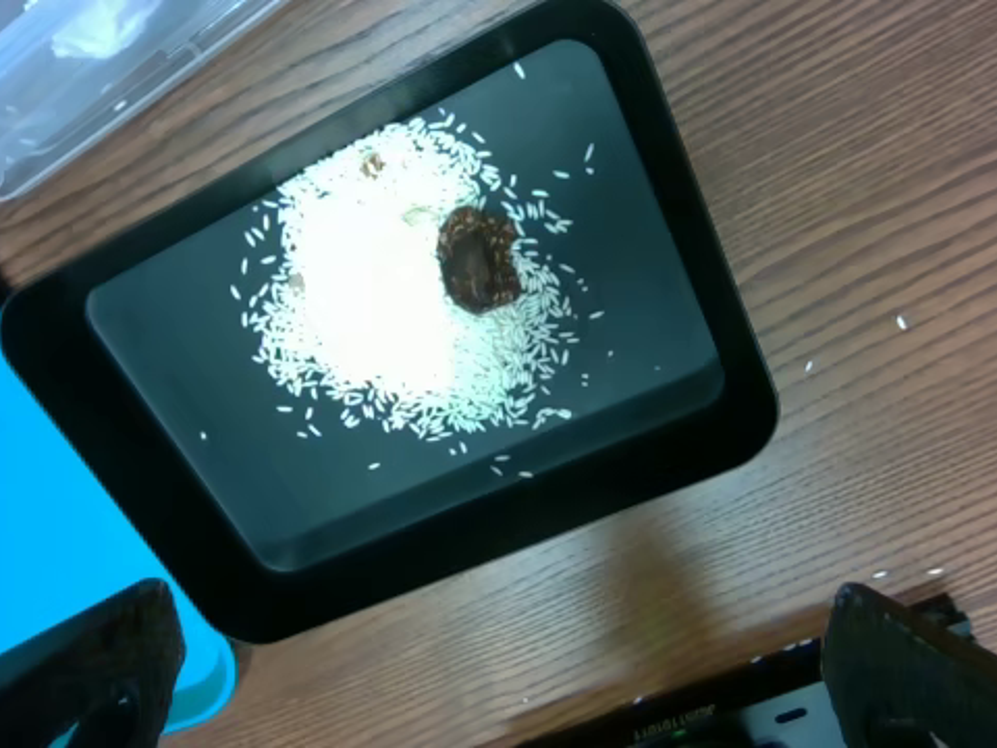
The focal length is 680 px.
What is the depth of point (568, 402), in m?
0.307
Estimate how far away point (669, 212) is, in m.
0.276
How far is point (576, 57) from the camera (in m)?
0.257
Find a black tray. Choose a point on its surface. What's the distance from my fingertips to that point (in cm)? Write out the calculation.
Where the fingertips would meet: at (497, 618), depth ≈ 9.5 cm
Black tray: at (293, 537), depth ≈ 34.1 cm
Forward = object depth − fingertip depth = 34.1 − 9.5 = 24.6 cm
Right of the fingertips ≈ -10.4 cm
Down from the fingertips ≈ 4.9 cm
Total distance = √(forward² + right² + down²) = √(24.6² + (-10.4)² + 4.9²) = 27.2 cm
